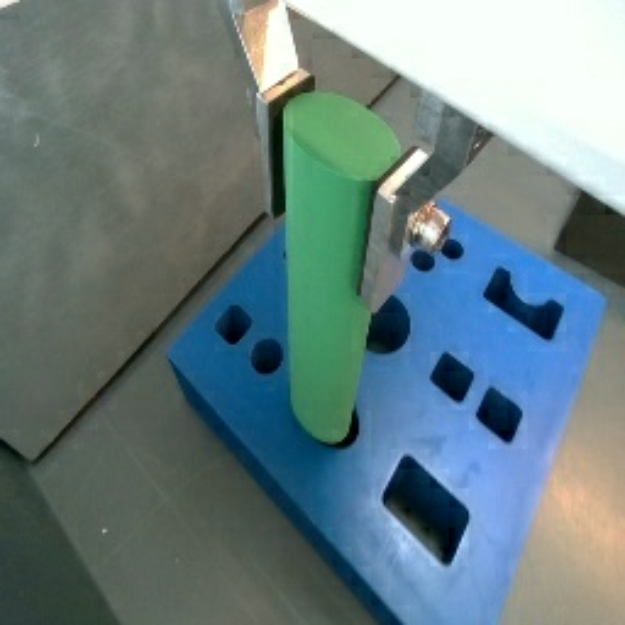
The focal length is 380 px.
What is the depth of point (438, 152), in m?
0.106
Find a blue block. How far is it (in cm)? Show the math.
Position in the image: (428, 516)
Edge pixels: (295, 521), (545, 261)
Size in pixels = √((545 - 295)² + (521 - 261)²) = 361 px
Real size ≈ 24.0 cm
Depth = focal length × real size / size in pixels = 380 × 24.0 / 361 = 25.3 cm
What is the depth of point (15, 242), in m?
0.275
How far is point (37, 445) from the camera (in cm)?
28.0
